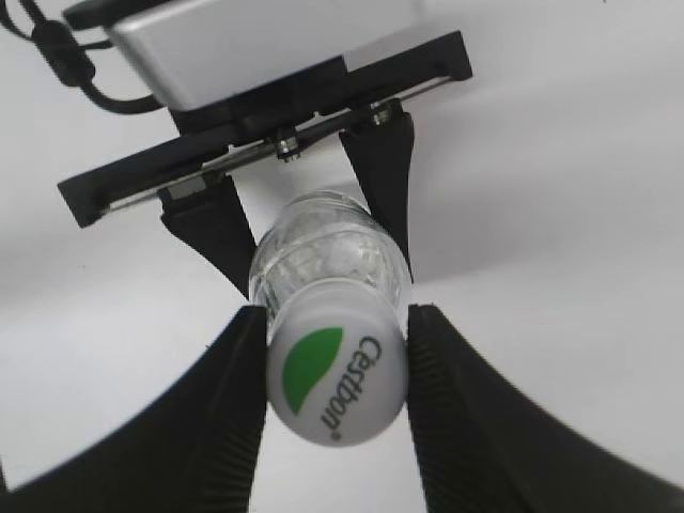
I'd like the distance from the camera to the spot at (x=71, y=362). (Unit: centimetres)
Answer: Roughly 29.1 centimetres.
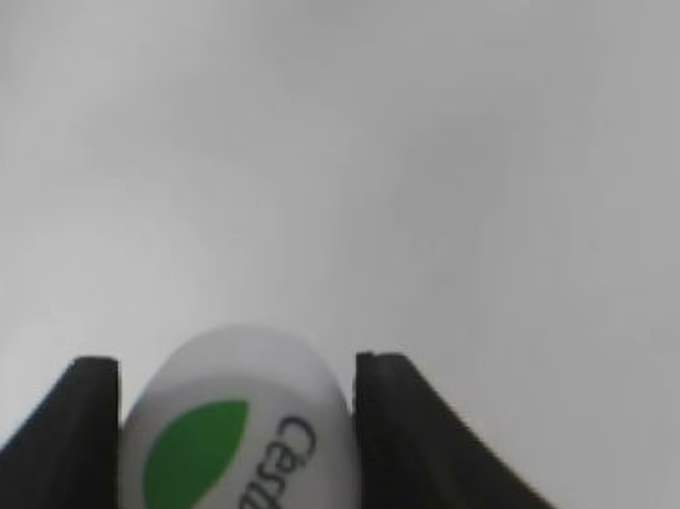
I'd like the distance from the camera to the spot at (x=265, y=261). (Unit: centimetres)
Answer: Roughly 32.4 centimetres.
